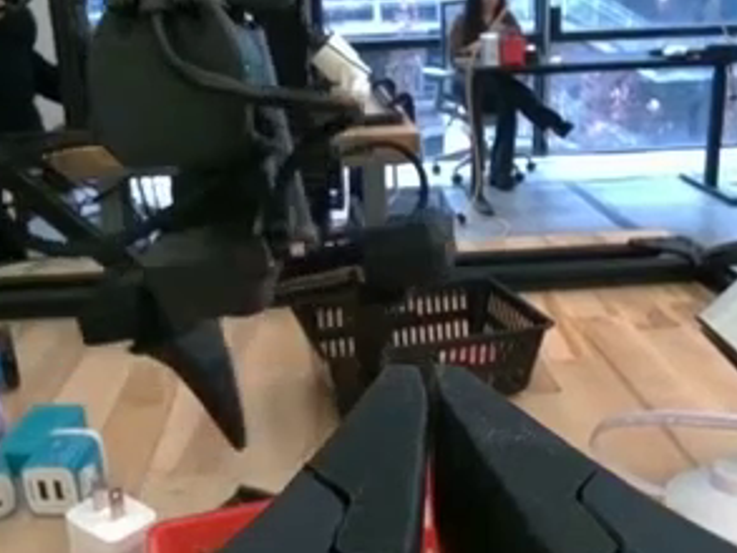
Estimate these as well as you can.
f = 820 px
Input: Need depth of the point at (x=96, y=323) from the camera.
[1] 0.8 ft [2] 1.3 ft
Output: 2
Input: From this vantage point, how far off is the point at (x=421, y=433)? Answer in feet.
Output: 0.3 ft
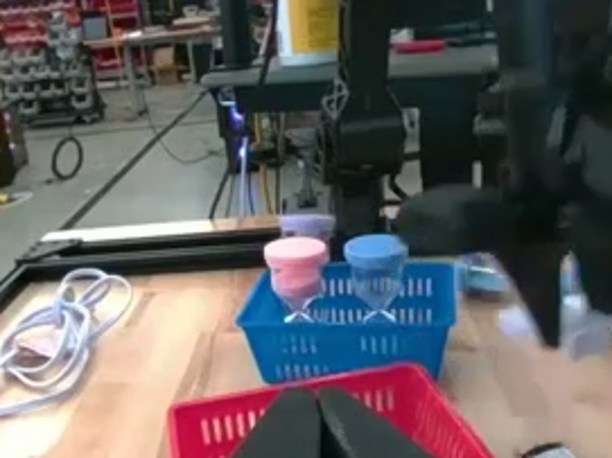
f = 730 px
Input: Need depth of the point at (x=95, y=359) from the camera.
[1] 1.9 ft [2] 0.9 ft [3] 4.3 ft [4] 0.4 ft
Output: 1
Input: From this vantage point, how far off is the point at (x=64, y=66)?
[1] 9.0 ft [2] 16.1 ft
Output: 2
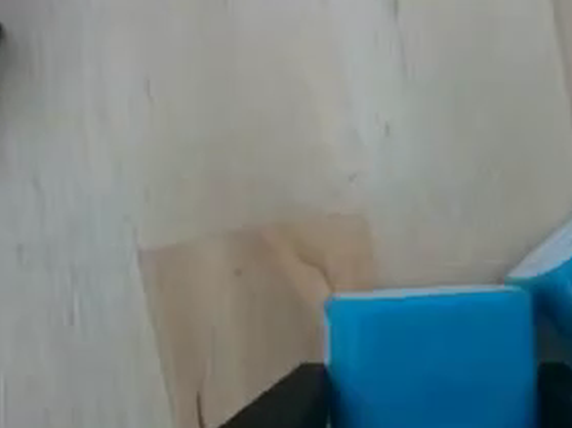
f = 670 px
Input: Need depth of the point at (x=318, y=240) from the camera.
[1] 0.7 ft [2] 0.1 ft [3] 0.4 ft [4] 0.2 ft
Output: 3
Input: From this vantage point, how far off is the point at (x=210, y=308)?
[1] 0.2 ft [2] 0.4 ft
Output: 2
